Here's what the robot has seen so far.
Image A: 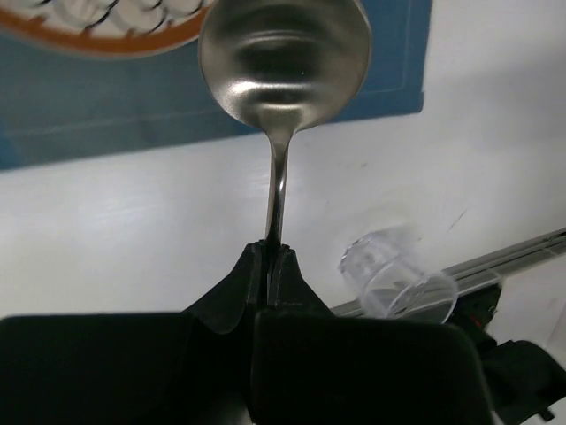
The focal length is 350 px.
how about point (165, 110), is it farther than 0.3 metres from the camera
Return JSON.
{"value": false}
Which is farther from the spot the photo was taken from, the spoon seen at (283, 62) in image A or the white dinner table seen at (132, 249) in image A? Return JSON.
{"value": "white dinner table"}
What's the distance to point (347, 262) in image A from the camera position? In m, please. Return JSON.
{"value_m": 0.364}
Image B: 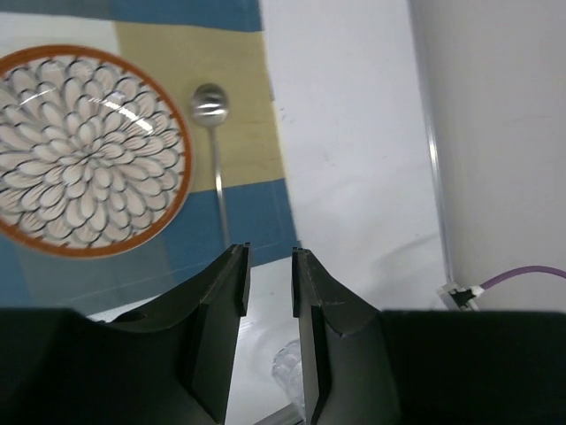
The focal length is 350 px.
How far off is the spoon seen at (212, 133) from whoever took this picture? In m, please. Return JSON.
{"value_m": 0.431}
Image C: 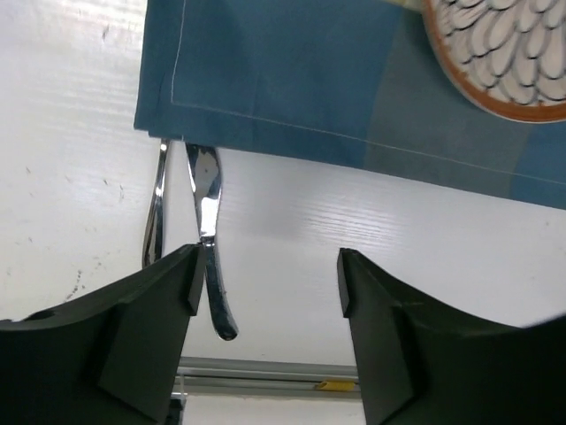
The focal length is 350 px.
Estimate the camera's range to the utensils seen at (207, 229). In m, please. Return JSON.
{"value_m": 0.281}
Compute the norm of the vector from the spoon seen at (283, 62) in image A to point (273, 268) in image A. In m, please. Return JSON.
{"value_m": 0.073}
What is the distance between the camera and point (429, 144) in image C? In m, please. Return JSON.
{"value_m": 0.270}
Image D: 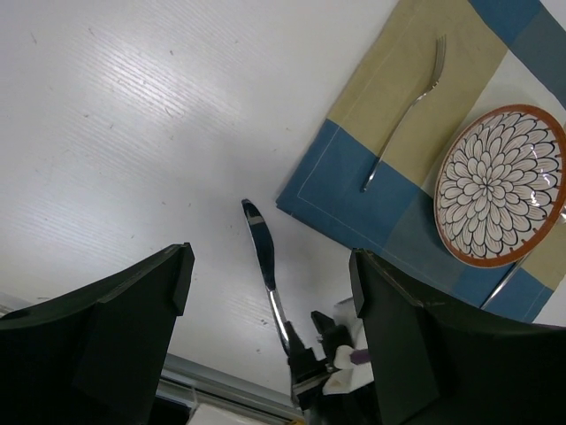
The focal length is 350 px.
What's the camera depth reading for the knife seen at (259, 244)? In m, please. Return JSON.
{"value_m": 0.405}
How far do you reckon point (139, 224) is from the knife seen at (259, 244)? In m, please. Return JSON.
{"value_m": 0.133}
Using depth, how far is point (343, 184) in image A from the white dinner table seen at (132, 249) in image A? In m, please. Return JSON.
{"value_m": 0.192}
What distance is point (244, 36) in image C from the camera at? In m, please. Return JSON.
{"value_m": 0.220}
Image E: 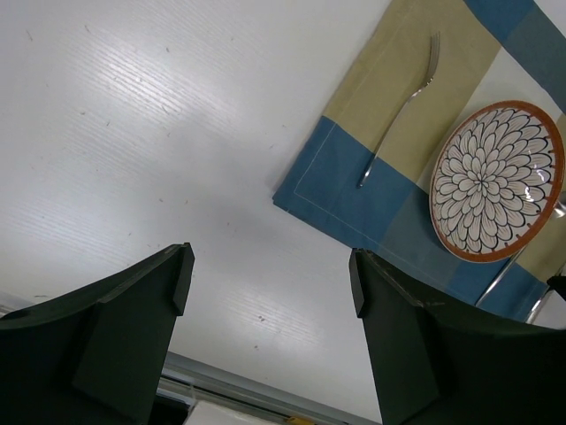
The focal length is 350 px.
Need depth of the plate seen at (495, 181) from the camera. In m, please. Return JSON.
{"value_m": 0.465}
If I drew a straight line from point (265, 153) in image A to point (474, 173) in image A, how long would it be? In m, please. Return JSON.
{"value_m": 0.249}
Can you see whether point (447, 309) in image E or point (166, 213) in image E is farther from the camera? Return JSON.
{"value": "point (166, 213) in image E"}
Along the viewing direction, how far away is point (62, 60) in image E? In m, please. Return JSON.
{"value_m": 0.315}
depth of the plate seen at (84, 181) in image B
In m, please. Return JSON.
{"value_m": 0.358}
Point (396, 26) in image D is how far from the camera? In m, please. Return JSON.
{"value_m": 0.375}
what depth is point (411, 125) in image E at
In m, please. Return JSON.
{"value_m": 0.417}
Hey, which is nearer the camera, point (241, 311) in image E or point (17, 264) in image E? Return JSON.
{"value": "point (17, 264) in image E"}
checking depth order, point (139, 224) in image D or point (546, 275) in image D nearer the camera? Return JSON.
{"value": "point (139, 224) in image D"}
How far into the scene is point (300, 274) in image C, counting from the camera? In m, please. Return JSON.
{"value_m": 0.312}
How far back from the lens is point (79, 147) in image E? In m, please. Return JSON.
{"value_m": 0.337}
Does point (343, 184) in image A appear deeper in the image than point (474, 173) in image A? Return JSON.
{"value": false}
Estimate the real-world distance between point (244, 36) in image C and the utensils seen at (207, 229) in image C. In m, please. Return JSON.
{"value_m": 0.144}
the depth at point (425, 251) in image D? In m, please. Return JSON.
{"value_m": 0.464}
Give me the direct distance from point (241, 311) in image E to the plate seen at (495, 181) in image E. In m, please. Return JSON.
{"value_m": 0.377}
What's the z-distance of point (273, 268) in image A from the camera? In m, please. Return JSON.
{"value_m": 0.117}
